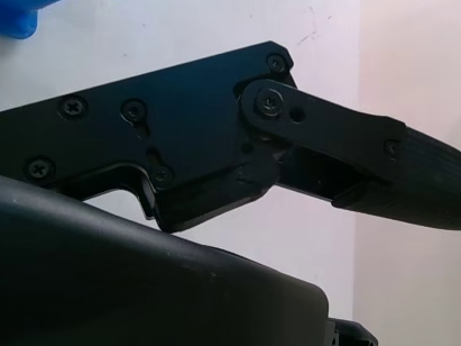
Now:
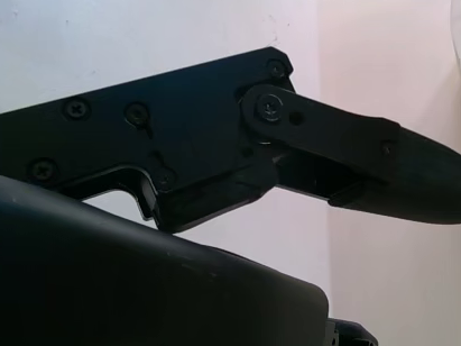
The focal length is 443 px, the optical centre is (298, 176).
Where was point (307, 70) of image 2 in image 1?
[346, 66]
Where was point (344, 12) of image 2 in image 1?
[389, 9]
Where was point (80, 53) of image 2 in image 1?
[113, 37]
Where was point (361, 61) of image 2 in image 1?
[403, 59]
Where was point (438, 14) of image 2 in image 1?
out of view
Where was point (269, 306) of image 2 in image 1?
on the gripper
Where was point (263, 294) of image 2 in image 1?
on the gripper
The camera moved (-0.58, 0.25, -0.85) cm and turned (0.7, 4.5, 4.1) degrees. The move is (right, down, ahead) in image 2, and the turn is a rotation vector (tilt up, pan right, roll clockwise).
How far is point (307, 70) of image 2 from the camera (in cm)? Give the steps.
In image 1: (346, 66)
Lens distortion: small
Without the rotation = (346, 66) rotated by (-0.7, -4.5, -4.1) degrees = (303, 70)
Parallax in x = 303 - 307 = -4 px, too small to triangulate
Depth by eye ≈ 66.2 cm
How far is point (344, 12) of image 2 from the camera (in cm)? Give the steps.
In image 1: (389, 9)
Lens distortion: small
Without the rotation = (389, 9) rotated by (-0.7, -4.5, -4.1) degrees = (341, 12)
Parallax in x = 341 - 344 = -3 px, too small to triangulate
Depth by eye ≈ 90.2 cm
